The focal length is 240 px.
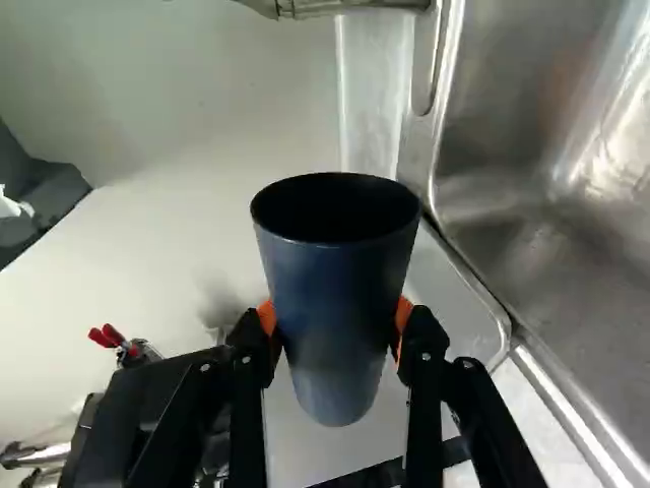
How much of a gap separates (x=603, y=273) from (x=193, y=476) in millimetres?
372

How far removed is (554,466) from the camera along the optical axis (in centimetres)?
22.8

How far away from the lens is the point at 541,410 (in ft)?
0.765

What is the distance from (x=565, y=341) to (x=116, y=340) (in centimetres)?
70.2

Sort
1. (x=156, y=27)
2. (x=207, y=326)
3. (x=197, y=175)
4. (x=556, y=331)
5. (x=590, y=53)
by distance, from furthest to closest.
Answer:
1. (x=207, y=326)
2. (x=197, y=175)
3. (x=156, y=27)
4. (x=590, y=53)
5. (x=556, y=331)

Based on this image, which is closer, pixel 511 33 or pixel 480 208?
pixel 511 33

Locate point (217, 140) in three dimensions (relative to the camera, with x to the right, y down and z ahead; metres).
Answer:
(-0.190, -0.185, 0.398)

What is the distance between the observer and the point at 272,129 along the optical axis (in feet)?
1.330

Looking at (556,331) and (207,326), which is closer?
(556,331)

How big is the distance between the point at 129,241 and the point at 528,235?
66.9cm

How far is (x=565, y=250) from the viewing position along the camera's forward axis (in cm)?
27.5

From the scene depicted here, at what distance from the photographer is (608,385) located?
0.184m

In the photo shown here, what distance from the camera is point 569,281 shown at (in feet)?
0.819

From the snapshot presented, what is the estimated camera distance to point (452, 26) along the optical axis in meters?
0.245

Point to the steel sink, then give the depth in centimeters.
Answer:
(508, 133), 31.5 centimeters

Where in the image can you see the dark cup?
(337, 306)

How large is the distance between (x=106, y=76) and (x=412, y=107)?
420 millimetres

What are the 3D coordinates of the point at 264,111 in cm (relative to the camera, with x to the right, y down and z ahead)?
(-11.0, -22.7, 38.7)

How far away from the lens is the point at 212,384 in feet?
0.373
